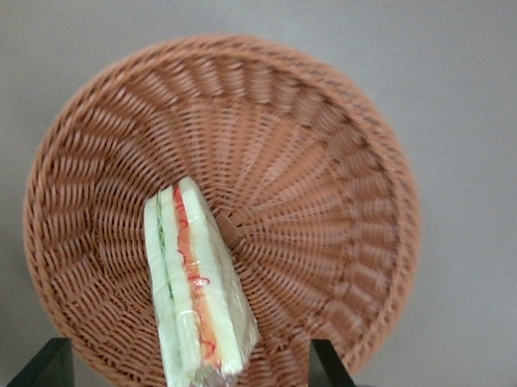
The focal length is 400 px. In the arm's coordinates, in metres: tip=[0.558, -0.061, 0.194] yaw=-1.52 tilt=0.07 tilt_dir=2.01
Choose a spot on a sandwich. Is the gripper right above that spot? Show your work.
Sandwich: at (194, 293)
Spot straight below the gripper: (214, 261)
Offset right in the image ≈ -0.013 m
Offset up in the image ≈ -0.016 m
Image right, in the arm's axes = (cos(yaw), sin(yaw)) = (cos(-1.52), sin(-1.52)) = (0.051, -0.999)
Image up, in the arm's axes = (-sin(yaw), cos(yaw)) = (0.999, 0.051)
Move = offset right × image right + offset up × image up = -0.013 × (0.051, -0.999) + (-0.016) × (0.999, 0.051) = (-0.017, 0.012) m
Target = tip + move = (0.558, -0.061) + (-0.017, 0.012) = (0.541, -0.049) m
Length of the move = √((-0.017)² + 0.012²) = 0.021 m
Lined up (within 0.02 m)? 0.021 ≥ 0.02, so no
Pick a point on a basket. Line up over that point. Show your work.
Basket: at (325, 148)
Spot straight below the gripper: (214, 261)
Offset right in the image ≈ 0.084 m
Offset up in the image ≈ 0.073 m
Image right, in the arm's axes = (cos(yaw), sin(yaw)) = (cos(-1.52), sin(-1.52)) = (0.051, -0.999)
Image up, in the arm's axes = (-sin(yaw), cos(yaw)) = (0.999, 0.051)
Move = offset right × image right + offset up × image up = 0.084 × (0.051, -0.999) + 0.073 × (0.999, 0.051) = (0.077, -0.080) m
Target = tip + move = (0.558, -0.061) + (0.077, -0.080) = (0.635, -0.141) m
Length of the move = √(0.077² + (-0.080)²) = 0.111 m
Lined up before moving (within 0.02 m)? 0.111 ≥ 0.02, so no
